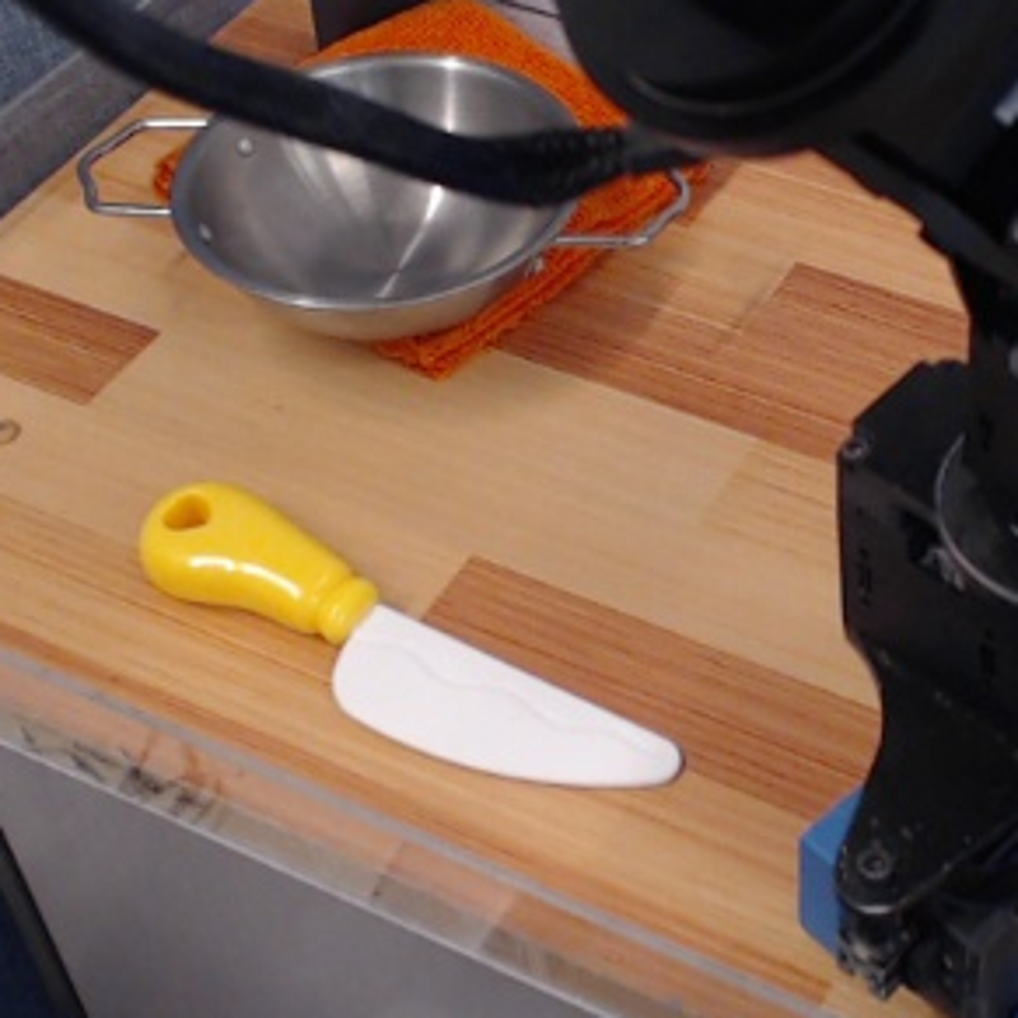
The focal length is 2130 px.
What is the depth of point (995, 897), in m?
0.325
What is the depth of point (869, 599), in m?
0.331
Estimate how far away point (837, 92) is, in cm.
18.0
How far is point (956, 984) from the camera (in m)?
0.331
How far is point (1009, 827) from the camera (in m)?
0.318
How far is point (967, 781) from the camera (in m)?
0.322
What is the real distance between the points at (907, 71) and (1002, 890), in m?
0.181
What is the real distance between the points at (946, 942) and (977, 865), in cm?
1.5
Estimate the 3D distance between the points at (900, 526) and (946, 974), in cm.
7.4
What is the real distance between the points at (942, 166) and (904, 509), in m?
0.100
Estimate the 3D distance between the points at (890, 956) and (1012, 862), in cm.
2.9
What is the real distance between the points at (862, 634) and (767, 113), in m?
0.167
